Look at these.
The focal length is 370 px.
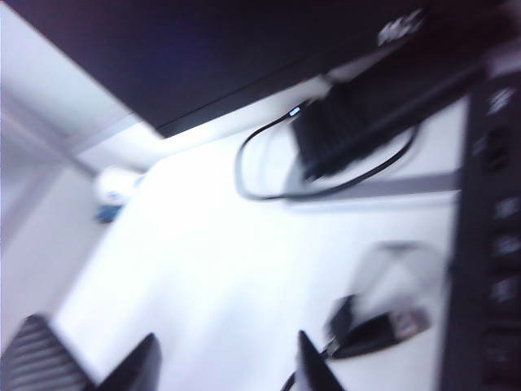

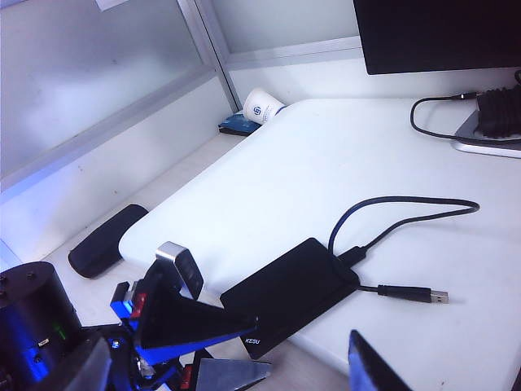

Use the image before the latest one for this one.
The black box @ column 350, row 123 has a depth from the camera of 28.6 centimetres.
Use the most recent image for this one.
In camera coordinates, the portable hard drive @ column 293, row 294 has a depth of 34.3 centimetres.
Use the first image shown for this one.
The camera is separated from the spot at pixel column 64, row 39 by 30.9 centimetres.
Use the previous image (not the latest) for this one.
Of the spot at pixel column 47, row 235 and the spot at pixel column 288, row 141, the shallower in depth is the spot at pixel column 288, row 141.
